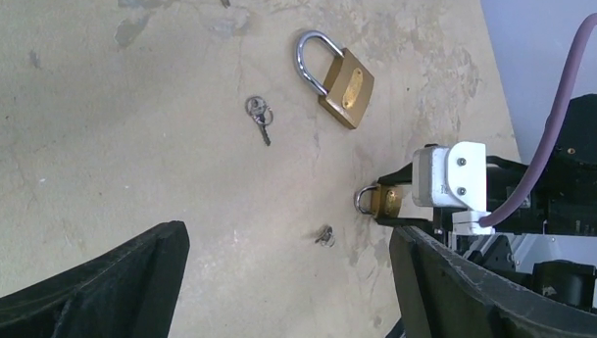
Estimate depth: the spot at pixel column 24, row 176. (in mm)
approximately 253 millimeters

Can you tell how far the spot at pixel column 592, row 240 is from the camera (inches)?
approximately 29.4 inches

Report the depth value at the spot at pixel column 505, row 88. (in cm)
approximately 73.1 centimeters

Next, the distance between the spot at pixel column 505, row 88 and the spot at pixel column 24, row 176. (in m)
approximately 0.726 meters

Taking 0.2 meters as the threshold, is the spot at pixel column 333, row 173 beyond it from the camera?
yes

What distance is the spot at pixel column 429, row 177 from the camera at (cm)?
approximately 28.3 centimeters

